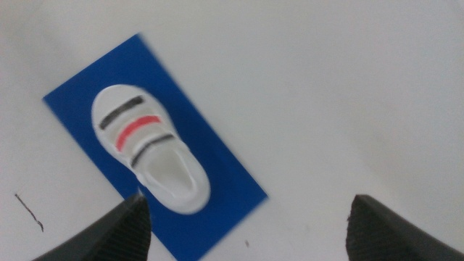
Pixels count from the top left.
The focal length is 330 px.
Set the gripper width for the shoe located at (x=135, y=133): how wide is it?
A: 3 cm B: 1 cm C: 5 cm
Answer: C
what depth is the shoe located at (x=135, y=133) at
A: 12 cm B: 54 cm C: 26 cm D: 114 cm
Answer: C
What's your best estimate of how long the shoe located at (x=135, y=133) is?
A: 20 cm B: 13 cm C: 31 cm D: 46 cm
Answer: B
